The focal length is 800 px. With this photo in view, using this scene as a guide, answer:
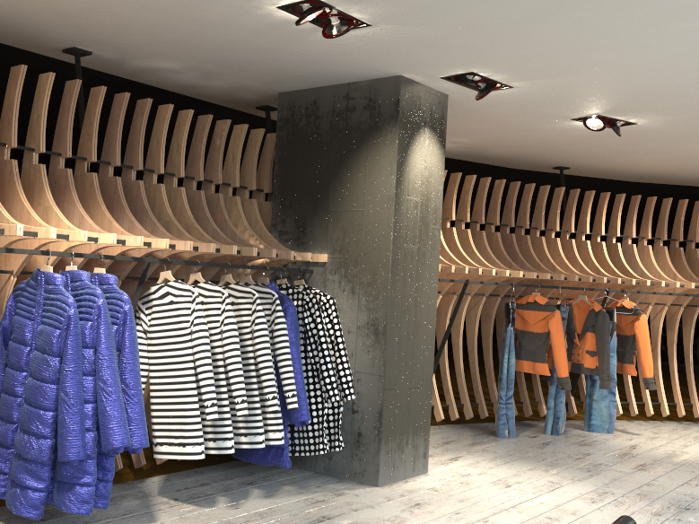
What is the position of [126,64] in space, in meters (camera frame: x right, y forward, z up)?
(-1.54, 5.43, 1.36)

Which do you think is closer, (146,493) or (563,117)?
(146,493)

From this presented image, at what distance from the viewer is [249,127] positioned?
822 centimetres

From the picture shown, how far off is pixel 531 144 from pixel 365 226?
2.86m

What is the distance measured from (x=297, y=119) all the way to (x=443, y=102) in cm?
108

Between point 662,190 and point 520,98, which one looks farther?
point 662,190

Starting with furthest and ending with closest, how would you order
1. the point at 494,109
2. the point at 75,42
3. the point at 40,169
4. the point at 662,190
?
1. the point at 662,190
2. the point at 494,109
3. the point at 75,42
4. the point at 40,169

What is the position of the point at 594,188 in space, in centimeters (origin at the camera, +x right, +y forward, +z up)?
(352, 1165, 105)

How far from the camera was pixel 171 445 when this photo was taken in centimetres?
451

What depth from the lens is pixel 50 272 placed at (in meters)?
3.97

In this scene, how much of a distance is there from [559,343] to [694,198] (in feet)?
19.5

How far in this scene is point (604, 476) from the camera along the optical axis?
609 cm

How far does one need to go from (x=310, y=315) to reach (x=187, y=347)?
105 cm

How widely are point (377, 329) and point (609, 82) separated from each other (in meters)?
2.24

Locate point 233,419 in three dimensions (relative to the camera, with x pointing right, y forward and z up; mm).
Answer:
(-723, 4925, -984)

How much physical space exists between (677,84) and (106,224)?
3.80m

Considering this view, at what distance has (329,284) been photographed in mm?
5672

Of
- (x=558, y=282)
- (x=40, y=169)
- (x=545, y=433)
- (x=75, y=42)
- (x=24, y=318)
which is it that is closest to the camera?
(x=24, y=318)

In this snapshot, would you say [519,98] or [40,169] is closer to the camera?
[40,169]

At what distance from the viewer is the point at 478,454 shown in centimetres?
661

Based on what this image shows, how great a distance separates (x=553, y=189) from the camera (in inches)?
471

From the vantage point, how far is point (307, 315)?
5.26m

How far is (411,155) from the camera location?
5529 mm
